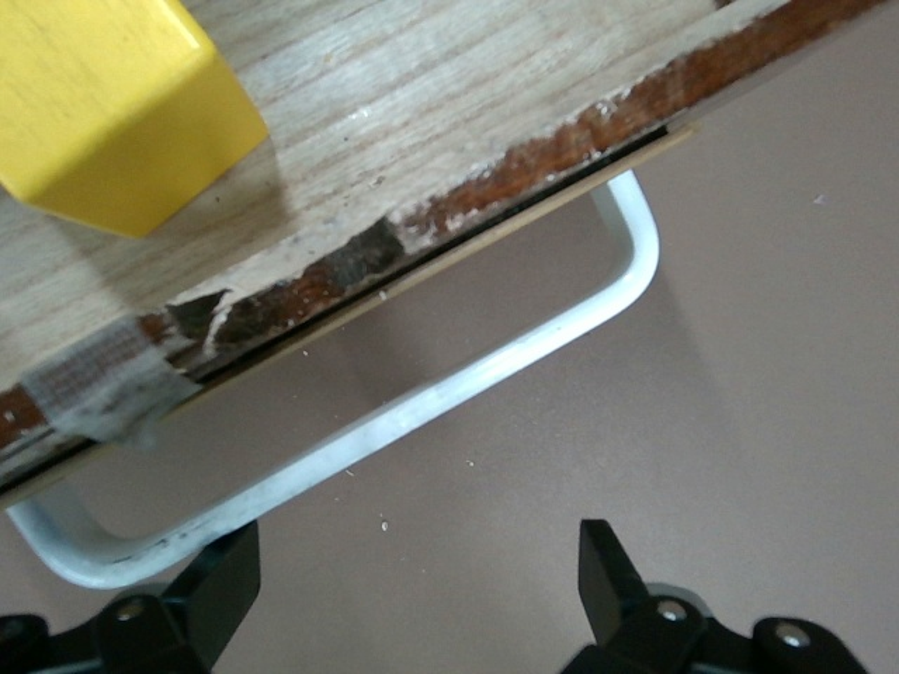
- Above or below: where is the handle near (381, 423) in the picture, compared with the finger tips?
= Above
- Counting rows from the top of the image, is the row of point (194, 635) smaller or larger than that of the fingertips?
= Larger
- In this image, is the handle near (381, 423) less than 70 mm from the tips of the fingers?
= Yes
